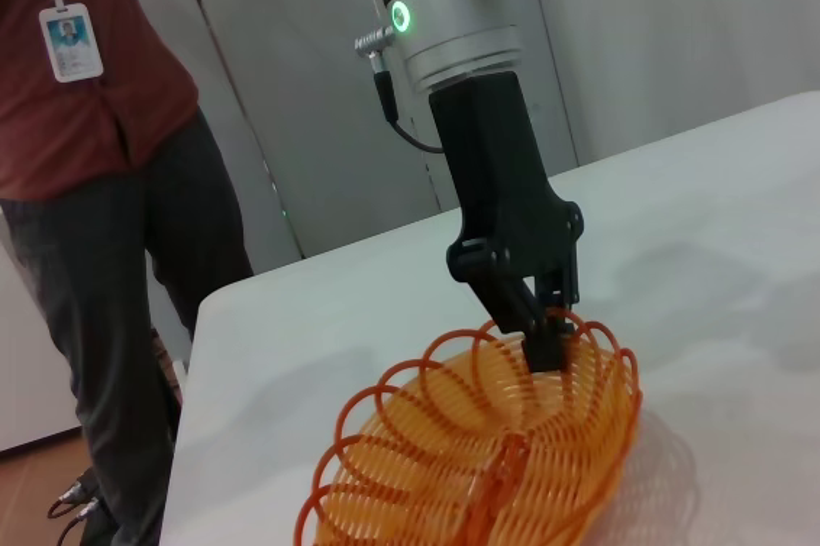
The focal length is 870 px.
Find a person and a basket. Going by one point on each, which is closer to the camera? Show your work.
Person: at (86, 209), depth: about 114.8 cm
Basket: at (480, 498), depth: about 38.0 cm
Depths: 38.0 < 114.8
Answer: basket
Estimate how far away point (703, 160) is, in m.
0.739
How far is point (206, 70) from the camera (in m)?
1.834
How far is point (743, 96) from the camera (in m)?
1.063
